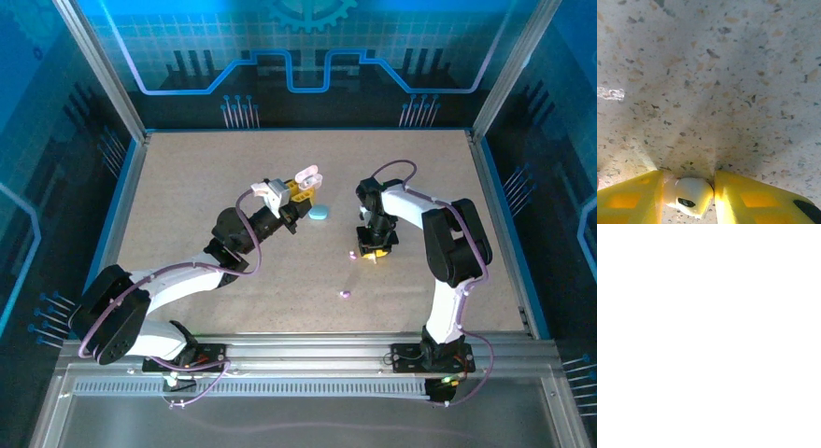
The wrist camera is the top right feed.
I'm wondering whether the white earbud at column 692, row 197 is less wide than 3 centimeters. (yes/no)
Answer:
yes
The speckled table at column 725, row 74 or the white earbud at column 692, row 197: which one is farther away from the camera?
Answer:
white earbud
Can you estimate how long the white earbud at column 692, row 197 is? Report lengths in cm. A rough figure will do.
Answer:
2
